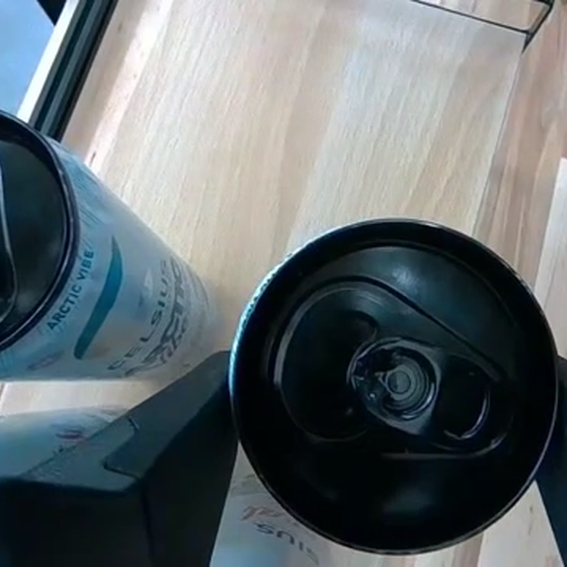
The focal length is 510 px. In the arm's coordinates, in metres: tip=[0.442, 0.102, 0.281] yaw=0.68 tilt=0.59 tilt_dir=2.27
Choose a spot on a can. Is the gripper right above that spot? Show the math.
Can: pixel (392, 355)
Spot straight below the gripper: (368, 377)
Offset right in the image ≈ 0.003 m
Offset up in the image ≈ 0.002 m
Image right, in the arm's axes = (cos(yaw), sin(yaw)) = (cos(0.68), sin(0.68)) = (0.778, 0.629)
Image up, in the arm's axes = (-sin(yaw), cos(yaw)) = (-0.629, 0.778)
Move = offset right · image right + offset up · image up = 0.003 · (0.778, 0.629) + 0.002 · (-0.629, 0.778) = (0.001, 0.003) m
Target = tip + move = (0.442, 0.102) + (0.001, 0.003) = (0.443, 0.105) m
Distance to move = √(0.001² + 0.003²) = 0.003 m
Lined up (within 0.02 m)? 0.003 < 0.02, so yes
